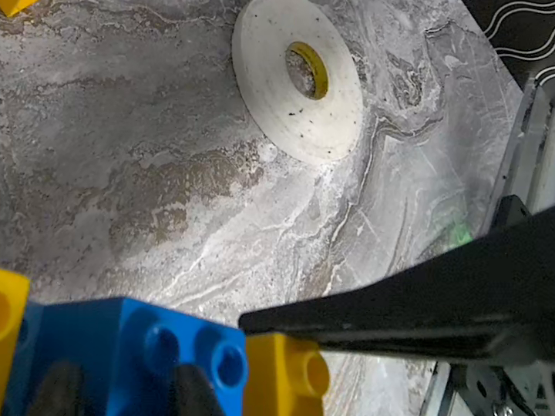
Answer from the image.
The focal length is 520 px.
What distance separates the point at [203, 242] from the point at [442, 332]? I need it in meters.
0.175
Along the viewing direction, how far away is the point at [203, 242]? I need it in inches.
11.4
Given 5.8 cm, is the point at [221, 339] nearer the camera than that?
no
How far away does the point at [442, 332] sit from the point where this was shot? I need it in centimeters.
13.1
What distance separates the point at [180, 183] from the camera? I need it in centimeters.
28.6
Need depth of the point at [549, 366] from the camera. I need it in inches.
6.6
